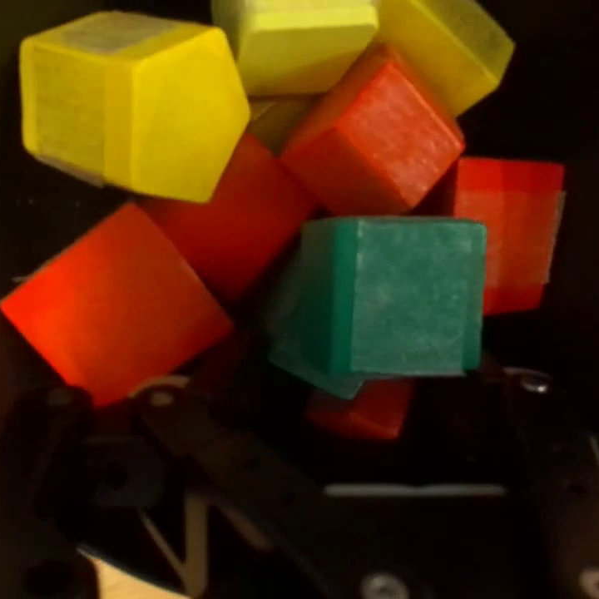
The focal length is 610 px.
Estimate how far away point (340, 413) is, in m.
0.142
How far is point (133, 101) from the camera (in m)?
0.117
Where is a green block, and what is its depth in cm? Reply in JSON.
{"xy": [416, 297], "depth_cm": 11.9}
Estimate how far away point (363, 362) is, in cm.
11.9
